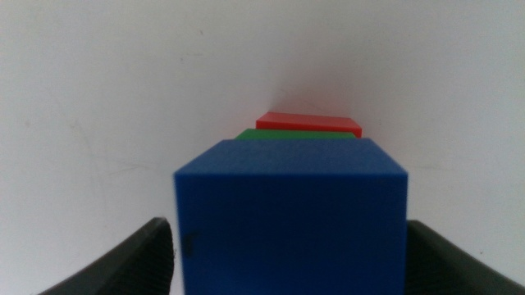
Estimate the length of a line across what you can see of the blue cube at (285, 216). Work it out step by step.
Physical span ≈ 6.3 cm
Edge pixels: (178, 216), (405, 216)
Span in the image = 405 - 178 = 227 px
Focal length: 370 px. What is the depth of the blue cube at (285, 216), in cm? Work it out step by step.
Distance from the camera = focal length * physical span / span in the image = 370 * 6.3 / 227 = 10.3 cm
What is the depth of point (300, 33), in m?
0.220
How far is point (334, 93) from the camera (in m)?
0.225
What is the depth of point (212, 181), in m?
0.102
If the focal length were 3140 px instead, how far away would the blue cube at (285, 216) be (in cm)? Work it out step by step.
Distance from the camera = focal length * physical span / span in the image = 3140 * 6.3 / 227 = 87.1 cm
